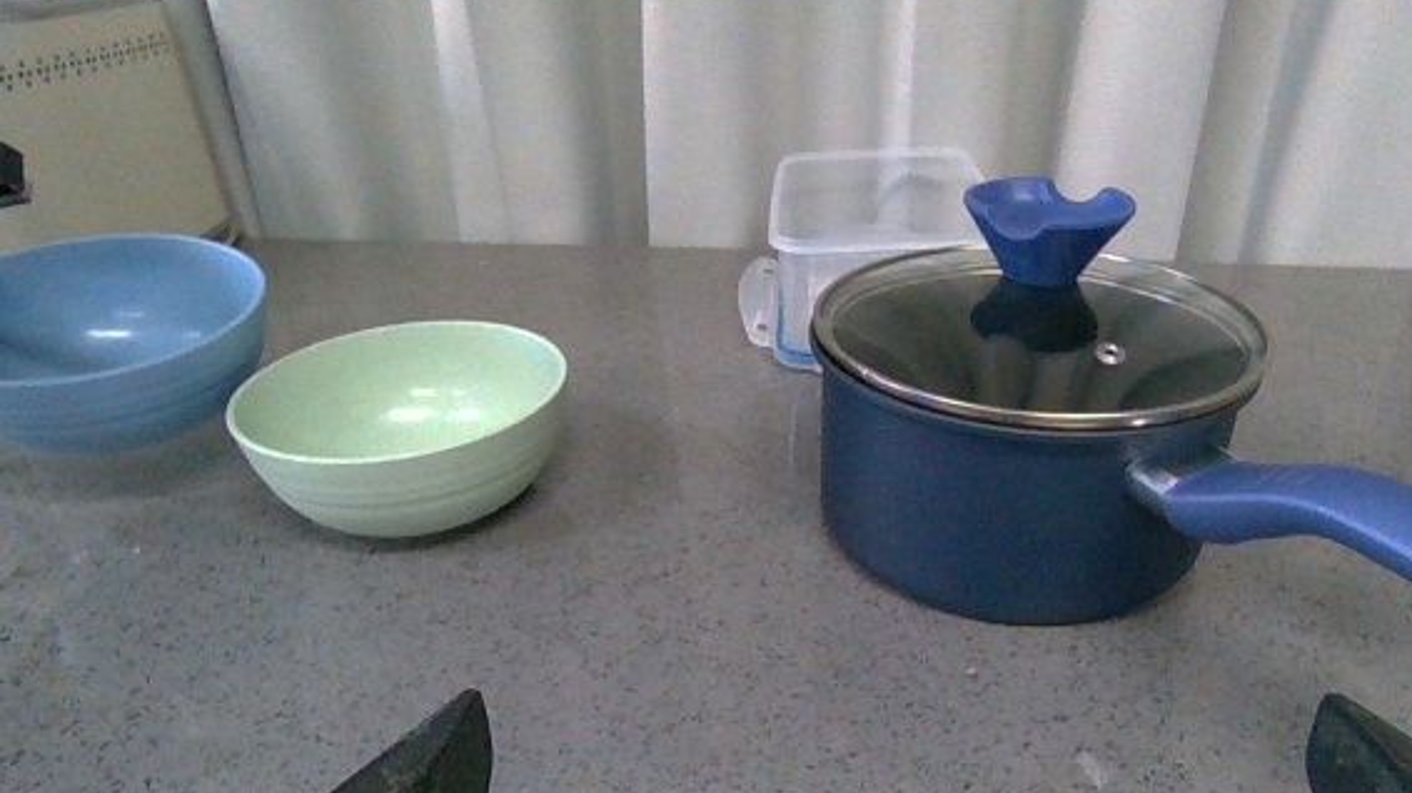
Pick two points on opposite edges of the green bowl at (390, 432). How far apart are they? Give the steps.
Actual size ≈ 12.6 cm
Edge pixels: (230, 430), (560, 430)
Size in the image = 560 - 230 = 330 px
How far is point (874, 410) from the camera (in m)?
0.349
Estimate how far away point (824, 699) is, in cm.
33.6
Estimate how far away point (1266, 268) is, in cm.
72.1
